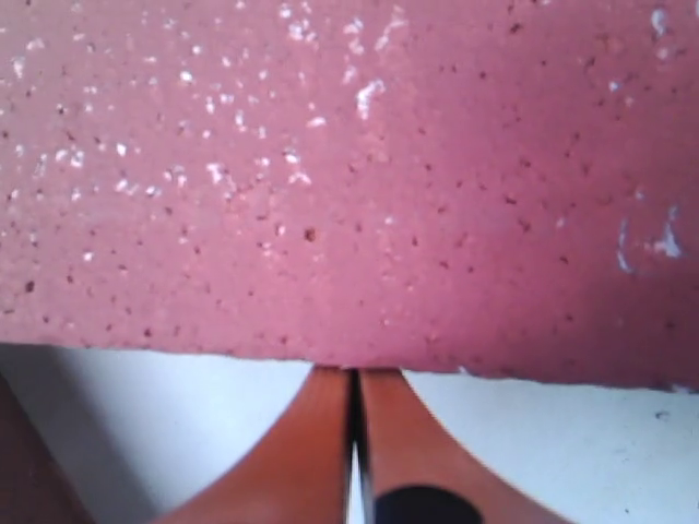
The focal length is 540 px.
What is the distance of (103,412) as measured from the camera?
19.4 cm

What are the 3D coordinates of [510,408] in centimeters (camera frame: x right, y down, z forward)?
(5.8, 6.1, 19.3)

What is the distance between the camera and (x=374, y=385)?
0.303ft

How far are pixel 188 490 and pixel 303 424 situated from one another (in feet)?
0.428

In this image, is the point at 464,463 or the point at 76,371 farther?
the point at 76,371

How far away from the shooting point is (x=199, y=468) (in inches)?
7.44

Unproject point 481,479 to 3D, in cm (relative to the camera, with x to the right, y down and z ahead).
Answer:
(1.6, 2.9, 6.6)

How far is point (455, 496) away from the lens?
0.203ft

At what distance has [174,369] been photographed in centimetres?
19.8

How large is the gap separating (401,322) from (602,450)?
136 millimetres

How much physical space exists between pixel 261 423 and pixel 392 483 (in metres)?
0.138

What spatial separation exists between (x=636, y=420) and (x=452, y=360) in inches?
5.24

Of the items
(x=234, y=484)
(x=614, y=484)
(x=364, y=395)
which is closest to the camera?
(x=234, y=484)

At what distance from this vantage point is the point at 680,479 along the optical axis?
18.5 cm

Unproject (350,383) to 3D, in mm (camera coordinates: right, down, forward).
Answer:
(1, 26, 95)

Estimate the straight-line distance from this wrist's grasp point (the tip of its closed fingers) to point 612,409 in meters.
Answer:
0.121

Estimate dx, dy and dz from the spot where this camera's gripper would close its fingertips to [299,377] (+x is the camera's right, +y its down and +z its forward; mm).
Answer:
(-19, 19, 77)

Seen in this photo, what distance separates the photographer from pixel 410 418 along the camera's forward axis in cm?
8.2

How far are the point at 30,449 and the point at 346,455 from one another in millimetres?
163

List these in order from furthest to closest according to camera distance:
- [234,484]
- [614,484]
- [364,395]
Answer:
[614,484] → [364,395] → [234,484]

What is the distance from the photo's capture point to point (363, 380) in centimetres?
9.5

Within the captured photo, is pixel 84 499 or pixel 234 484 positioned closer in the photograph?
pixel 234 484

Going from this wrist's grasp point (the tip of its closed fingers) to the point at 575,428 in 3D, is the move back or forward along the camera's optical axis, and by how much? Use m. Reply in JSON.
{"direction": "forward", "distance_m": 0.072}

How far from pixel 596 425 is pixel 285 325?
14.5 cm

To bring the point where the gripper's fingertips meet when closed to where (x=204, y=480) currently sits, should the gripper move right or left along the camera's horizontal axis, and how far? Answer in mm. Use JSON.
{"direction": "left", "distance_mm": 51}

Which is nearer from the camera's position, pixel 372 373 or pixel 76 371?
pixel 372 373

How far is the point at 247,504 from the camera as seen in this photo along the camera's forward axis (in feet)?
0.200
